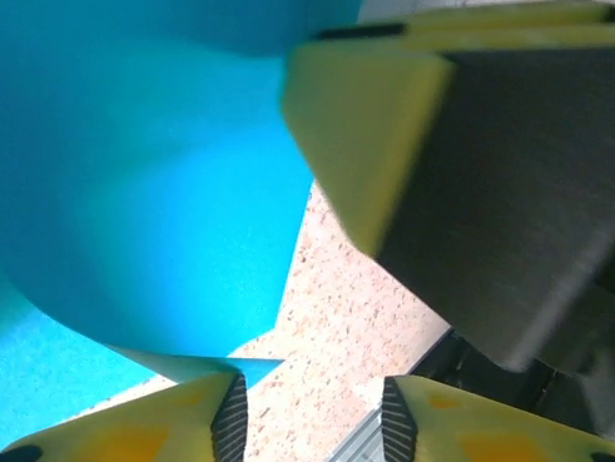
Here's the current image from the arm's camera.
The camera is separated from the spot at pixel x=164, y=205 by 11 cm.
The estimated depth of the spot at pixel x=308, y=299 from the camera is 19 cm.
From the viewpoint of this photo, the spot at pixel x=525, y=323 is 8 cm away.
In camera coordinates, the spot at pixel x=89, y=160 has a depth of 9 cm.
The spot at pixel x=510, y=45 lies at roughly 7 cm from the camera.
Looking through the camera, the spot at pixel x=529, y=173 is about 7 cm away.
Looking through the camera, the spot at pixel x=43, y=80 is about 8 cm away.
